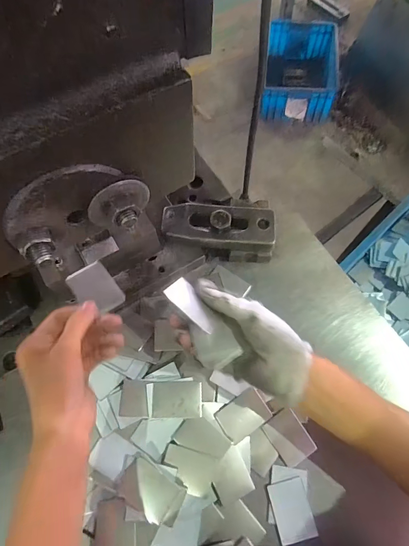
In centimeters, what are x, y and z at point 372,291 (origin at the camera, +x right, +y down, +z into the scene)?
(32.6, 3.5, 64.1)

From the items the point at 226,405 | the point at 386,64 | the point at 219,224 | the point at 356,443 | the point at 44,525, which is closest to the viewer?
the point at 44,525

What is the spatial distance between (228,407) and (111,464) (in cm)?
12.3

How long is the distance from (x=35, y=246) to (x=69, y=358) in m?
0.11

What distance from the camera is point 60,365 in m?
0.25

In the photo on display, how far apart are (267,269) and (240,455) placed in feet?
0.67

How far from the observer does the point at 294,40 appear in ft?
5.30

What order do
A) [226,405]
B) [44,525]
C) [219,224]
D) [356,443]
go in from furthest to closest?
[219,224]
[226,405]
[356,443]
[44,525]

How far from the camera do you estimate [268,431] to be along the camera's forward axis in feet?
1.09

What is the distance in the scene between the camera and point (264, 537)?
301 millimetres

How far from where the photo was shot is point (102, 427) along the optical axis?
324mm

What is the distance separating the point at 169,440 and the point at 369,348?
23.7 centimetres

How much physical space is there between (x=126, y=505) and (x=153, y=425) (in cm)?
7.0

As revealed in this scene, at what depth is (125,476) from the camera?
309 mm

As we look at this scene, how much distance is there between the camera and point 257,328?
27.8cm

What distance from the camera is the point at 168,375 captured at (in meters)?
0.34

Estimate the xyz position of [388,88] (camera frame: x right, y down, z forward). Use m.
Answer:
(0.826, -0.830, 1.482)

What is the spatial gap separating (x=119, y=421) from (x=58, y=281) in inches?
5.91

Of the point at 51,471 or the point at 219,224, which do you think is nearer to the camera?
the point at 51,471

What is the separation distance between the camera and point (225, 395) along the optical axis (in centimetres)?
33.7

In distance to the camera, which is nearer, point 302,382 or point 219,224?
point 302,382

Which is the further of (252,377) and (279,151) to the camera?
(279,151)

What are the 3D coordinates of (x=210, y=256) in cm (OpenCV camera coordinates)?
(0.7, -2.0, 41.0)
